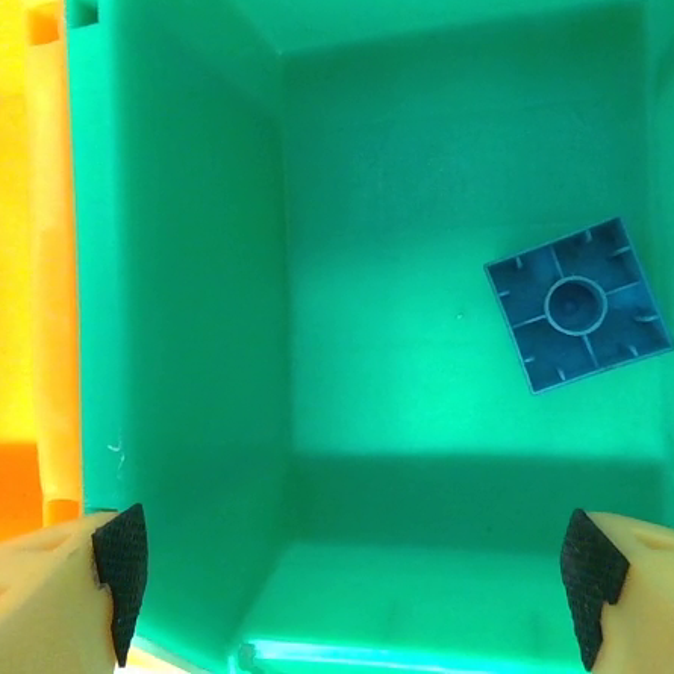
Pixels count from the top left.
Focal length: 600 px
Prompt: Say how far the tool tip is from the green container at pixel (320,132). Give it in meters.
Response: About 0.118 meters.

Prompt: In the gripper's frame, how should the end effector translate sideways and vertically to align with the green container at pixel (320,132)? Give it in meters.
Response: 0.008 meters left, 0.046 meters up.

